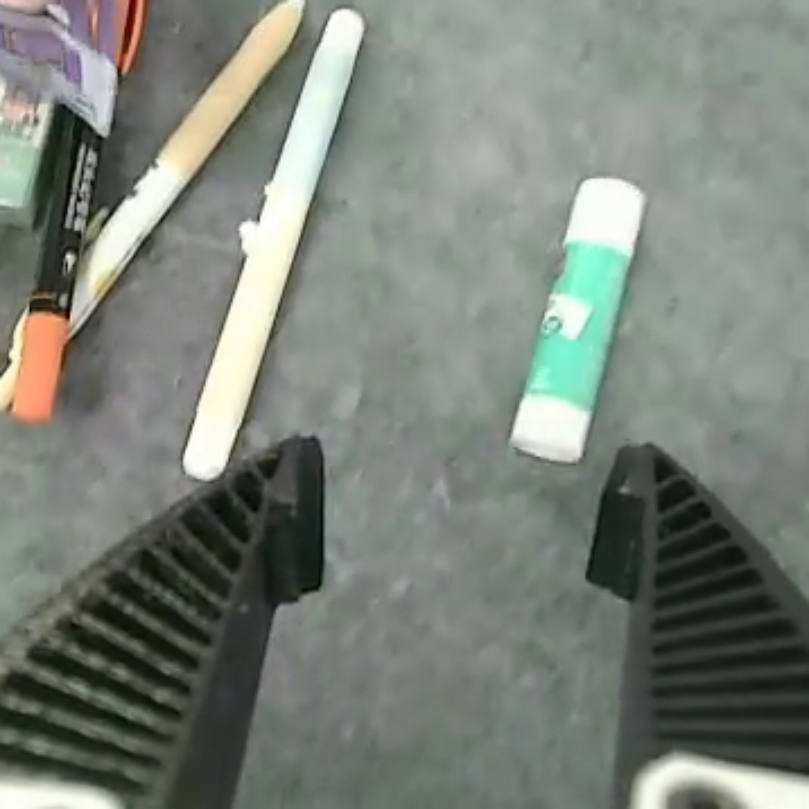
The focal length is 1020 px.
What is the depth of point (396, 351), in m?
0.29
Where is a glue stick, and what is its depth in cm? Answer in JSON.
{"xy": [579, 319], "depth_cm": 28.1}
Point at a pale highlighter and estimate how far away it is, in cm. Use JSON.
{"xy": [270, 245], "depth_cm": 27.7}
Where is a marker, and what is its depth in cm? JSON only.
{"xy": [66, 224], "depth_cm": 25.9}
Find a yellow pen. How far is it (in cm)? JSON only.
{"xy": [209, 134], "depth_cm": 28.5}
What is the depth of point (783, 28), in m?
0.34
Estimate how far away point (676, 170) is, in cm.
32.0
